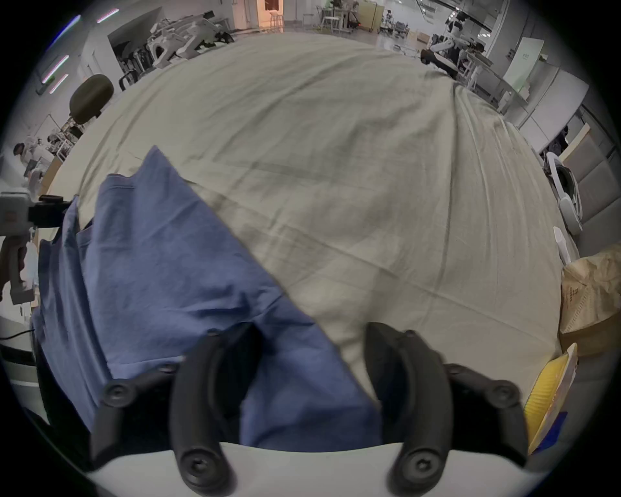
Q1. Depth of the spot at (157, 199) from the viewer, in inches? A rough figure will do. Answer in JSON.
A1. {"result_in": 5}

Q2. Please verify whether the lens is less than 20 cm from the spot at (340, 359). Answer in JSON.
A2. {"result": true}

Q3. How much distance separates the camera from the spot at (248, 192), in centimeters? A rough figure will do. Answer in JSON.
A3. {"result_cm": 12}

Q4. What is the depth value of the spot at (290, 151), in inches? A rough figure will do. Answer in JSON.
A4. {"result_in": 5}

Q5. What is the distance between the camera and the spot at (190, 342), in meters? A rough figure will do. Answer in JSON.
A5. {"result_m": 0.09}

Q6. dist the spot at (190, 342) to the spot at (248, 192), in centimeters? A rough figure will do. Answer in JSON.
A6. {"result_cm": 11}

